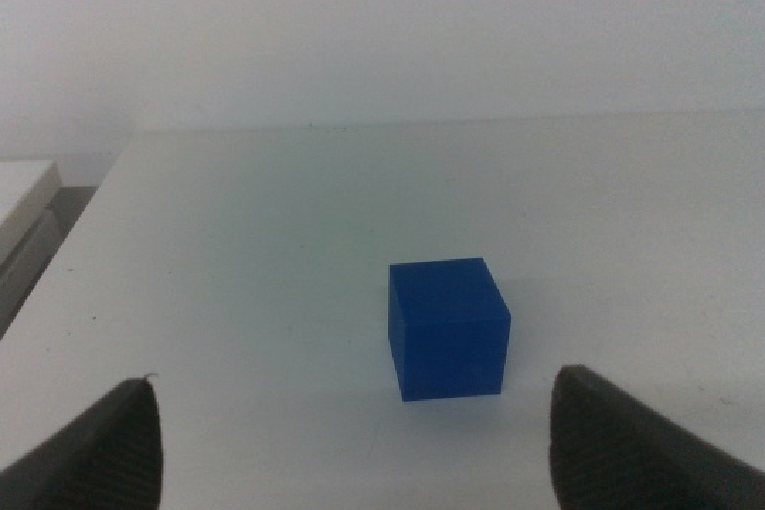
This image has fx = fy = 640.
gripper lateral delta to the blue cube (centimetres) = right 4.9
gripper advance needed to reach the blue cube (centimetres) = 16.3
